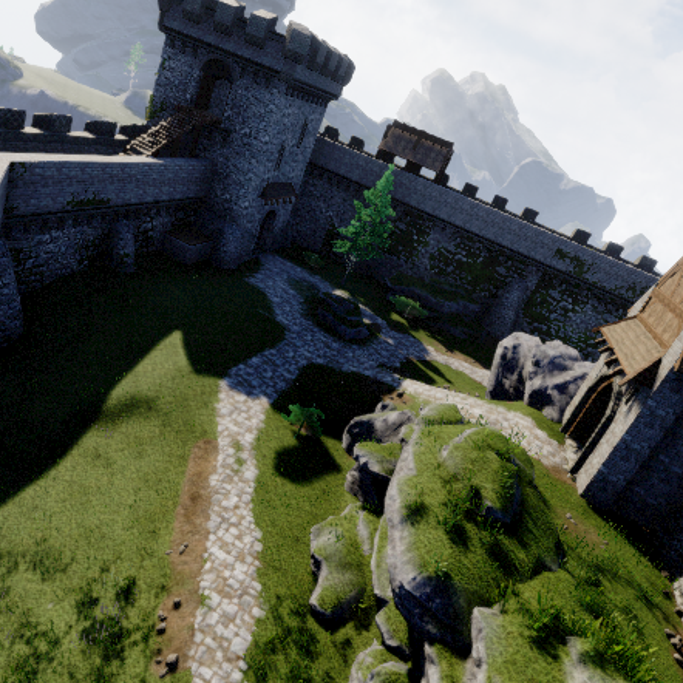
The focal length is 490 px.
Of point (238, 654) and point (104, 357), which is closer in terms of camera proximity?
point (238, 654)

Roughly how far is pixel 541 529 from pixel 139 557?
12.4m

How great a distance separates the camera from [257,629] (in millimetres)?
14676

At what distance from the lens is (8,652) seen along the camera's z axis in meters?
13.3

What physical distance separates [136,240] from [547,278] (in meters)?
34.0

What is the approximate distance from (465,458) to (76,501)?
13.5 meters

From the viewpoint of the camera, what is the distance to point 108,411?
2137 centimetres

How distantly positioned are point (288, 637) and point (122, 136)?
30.3 m

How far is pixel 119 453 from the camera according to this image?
65.3 ft

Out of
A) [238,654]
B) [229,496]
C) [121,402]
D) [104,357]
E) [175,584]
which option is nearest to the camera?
[238,654]

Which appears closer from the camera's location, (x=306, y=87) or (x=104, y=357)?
(x=104, y=357)

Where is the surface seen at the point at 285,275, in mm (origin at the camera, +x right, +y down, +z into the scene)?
(-4571, -5427, 39310)

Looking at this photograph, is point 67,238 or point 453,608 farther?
point 67,238

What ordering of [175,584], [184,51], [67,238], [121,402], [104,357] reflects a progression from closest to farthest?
[175,584], [121,402], [104,357], [67,238], [184,51]

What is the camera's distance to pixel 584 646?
461 inches

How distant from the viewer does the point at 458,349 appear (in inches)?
1554

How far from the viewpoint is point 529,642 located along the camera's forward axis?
11807 millimetres

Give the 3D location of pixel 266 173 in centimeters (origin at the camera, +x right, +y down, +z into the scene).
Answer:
(-569, -1277, 3610)

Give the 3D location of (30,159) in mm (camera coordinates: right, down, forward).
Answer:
(-13987, -8185, 21051)

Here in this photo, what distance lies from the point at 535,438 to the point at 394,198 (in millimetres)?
28978

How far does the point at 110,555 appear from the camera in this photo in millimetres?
16096

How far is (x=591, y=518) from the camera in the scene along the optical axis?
1823 cm

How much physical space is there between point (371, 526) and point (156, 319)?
16.3 m
